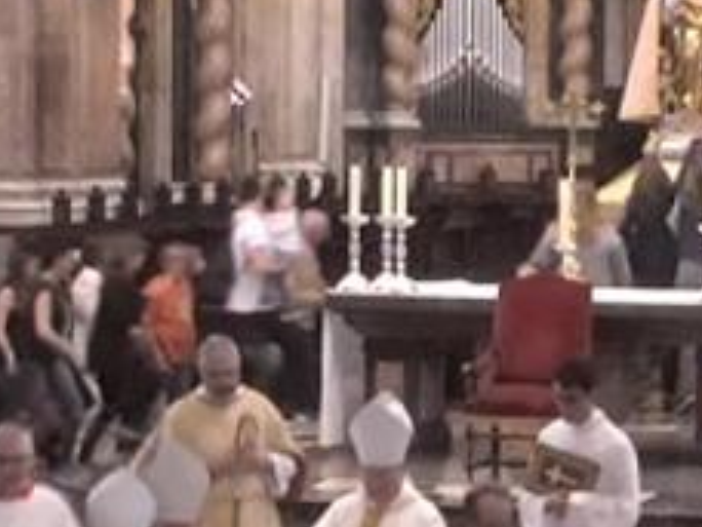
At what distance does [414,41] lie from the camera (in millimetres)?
31832

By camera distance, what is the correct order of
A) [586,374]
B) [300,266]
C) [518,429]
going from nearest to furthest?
[586,374] < [518,429] < [300,266]

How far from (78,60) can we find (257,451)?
35.4 feet

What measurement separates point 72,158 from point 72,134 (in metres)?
0.17

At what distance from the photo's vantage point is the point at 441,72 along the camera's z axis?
32.0 m

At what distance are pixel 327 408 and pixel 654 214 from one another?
2.47 m

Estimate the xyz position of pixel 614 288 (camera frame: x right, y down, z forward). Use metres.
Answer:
(1.48, 0.14, 18.73)

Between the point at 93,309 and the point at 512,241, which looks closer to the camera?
the point at 93,309

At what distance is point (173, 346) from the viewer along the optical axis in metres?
18.8

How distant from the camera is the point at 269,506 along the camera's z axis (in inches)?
473

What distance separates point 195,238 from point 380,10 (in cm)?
837

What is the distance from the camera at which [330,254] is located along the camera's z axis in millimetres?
24613

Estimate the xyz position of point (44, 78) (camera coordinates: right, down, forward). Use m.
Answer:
(-2.02, -1.22, 22.19)

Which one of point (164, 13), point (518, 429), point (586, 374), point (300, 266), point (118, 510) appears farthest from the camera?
point (164, 13)

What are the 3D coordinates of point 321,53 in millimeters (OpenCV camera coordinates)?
(-265, -1907, 30461)

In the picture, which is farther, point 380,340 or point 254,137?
point 254,137

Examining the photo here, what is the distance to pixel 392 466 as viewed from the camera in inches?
431

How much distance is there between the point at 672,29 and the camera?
20343 mm

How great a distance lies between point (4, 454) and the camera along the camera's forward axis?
10.6m

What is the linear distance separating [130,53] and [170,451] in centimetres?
1677

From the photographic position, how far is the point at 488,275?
28.9 metres

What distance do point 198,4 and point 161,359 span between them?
9.16 metres
